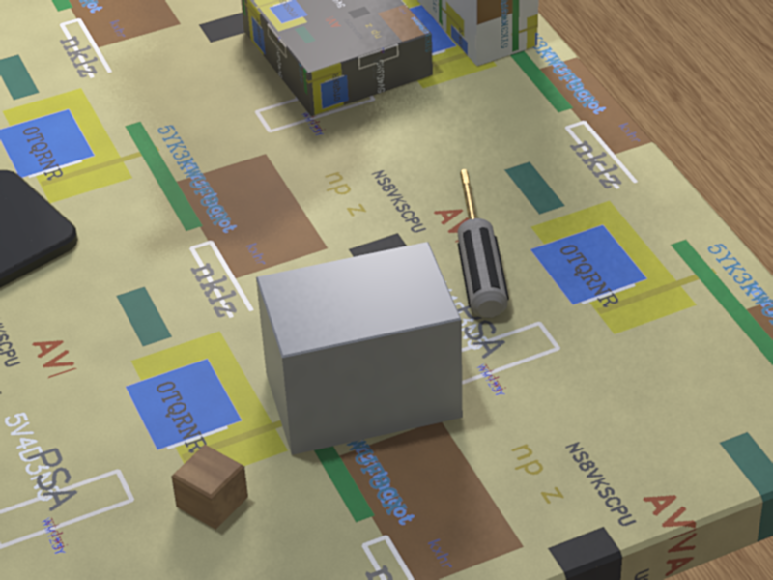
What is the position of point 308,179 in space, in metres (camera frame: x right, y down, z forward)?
(-0.038, -0.054, 0.982)

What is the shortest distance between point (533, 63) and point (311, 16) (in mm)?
117

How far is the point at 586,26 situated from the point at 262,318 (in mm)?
1614

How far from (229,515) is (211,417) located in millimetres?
58

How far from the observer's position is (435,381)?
2.765 feet

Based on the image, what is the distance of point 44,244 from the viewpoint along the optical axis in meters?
0.941

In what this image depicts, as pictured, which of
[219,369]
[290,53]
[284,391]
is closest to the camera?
[284,391]

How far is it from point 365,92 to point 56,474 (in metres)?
0.281

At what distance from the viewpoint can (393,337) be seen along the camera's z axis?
0.819m

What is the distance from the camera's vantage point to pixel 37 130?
101.7cm

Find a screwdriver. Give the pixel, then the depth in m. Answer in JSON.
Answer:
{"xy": [480, 261], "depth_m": 0.909}

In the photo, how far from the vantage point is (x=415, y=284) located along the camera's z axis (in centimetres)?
83.7

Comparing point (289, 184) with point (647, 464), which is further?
point (289, 184)

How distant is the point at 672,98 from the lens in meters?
2.302

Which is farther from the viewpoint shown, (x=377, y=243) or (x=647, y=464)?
(x=377, y=243)

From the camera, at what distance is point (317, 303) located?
83.1 centimetres

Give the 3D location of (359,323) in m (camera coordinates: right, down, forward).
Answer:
(-0.011, 0.014, 0.822)

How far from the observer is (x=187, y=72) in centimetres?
104.8
